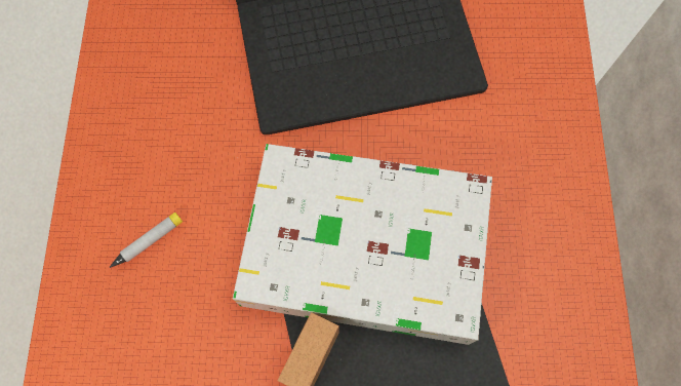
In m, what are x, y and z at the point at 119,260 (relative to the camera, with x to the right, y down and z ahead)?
(-0.286, 0.087, 0.779)

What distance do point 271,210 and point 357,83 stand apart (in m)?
0.236

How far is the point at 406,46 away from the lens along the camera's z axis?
0.885 m

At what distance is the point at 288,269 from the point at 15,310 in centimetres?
127.1

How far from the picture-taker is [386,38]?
2.914 feet

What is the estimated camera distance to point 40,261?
1.703m

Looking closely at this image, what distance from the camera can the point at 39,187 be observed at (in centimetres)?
177.6

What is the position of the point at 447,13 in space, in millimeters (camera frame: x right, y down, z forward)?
(158, -264, 903)

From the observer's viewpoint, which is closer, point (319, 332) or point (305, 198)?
point (319, 332)

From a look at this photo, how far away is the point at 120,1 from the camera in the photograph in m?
0.926

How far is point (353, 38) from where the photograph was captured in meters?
0.888

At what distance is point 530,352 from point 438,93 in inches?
14.34

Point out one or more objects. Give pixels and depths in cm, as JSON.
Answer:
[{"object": "marker", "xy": [148, 239], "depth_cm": 78.6}, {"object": "laptop", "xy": [351, 33], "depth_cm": 89.1}, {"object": "box", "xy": [367, 243], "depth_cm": 74.0}]

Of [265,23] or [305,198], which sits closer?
[305,198]

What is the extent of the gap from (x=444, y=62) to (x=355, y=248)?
31.8cm

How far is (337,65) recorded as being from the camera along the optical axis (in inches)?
34.45

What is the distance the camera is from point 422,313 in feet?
2.338

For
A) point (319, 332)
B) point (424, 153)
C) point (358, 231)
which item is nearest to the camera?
point (319, 332)
